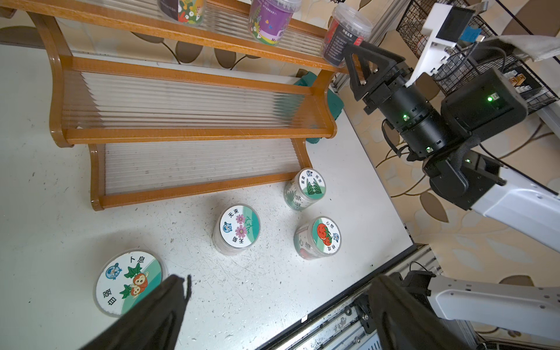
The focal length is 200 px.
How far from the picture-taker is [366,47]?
316 mm

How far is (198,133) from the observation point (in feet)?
1.098

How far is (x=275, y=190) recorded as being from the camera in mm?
536

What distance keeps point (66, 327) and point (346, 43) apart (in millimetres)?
603

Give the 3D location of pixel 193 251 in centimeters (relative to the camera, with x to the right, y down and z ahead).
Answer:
(-17.6, 14.7, 39.8)

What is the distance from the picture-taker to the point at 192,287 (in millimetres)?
373

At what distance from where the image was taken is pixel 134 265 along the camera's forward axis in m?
0.286

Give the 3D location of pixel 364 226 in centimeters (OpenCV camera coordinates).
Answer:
(26.4, 15.2, 61.1)

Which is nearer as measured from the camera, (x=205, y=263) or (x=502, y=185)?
(x=502, y=185)

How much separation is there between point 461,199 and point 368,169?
459mm

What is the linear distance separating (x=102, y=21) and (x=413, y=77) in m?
0.385

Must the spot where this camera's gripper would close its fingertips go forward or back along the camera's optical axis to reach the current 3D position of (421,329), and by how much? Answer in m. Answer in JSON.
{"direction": "back", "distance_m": 0.030}

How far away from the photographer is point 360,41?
32.5 centimetres

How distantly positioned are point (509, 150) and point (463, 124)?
1.463 ft

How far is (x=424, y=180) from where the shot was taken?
0.697 m

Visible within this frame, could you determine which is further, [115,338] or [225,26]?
[225,26]

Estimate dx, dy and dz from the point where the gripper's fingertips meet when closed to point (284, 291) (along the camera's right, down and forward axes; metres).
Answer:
(0.010, 0.194, 0.342)

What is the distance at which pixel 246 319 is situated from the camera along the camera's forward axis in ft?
1.271

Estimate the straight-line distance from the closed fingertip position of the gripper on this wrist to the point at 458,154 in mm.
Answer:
307

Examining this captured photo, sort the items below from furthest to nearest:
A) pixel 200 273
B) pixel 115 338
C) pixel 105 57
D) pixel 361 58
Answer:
pixel 105 57
pixel 200 273
pixel 361 58
pixel 115 338

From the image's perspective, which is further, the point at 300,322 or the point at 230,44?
the point at 300,322

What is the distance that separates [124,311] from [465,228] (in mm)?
867

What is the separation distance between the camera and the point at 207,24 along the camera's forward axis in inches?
10.26

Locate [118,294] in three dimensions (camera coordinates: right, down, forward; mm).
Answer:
(-220, 153, 266)

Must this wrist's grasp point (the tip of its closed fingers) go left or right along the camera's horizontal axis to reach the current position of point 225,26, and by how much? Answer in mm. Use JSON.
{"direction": "left", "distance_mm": 76}

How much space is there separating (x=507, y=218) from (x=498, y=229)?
432 millimetres

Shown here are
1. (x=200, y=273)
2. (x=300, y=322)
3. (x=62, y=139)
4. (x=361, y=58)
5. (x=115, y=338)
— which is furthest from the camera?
(x=300, y=322)
